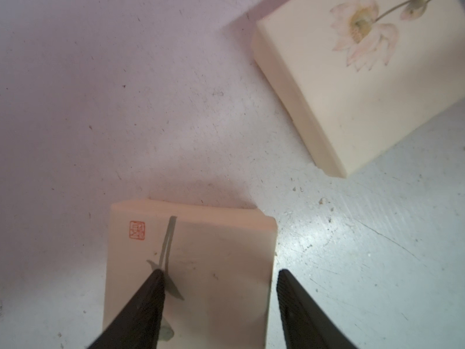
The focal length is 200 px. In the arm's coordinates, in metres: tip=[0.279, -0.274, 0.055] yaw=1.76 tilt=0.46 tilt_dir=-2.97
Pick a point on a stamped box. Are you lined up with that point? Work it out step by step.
Stamped box: at (212, 238)
Spot straight below the gripper: (220, 278)
Offset right in the image ≈ -0.004 m
Offset up in the image ≈ 0.018 m
Image right, in the arm's axes = (cos(yaw), sin(yaw)) = (cos(1.76), sin(1.76)) = (-0.188, 0.982)
Image up, in the arm's axes = (-sin(yaw), cos(yaw)) = (-0.982, -0.188)
Move = offset right × image right + offset up × image up = -0.004 × (-0.188, 0.982) + 0.018 × (-0.982, -0.188) = (-0.017, -0.007) m
Goal = tip + move = (0.279, -0.274) + (-0.017, -0.007) = (0.262, -0.281) m
Distance to move = √((-0.017)² + (-0.007)²) = 0.018 m
Lined up (within 0.02 m)? 0.018 < 0.02, so yes
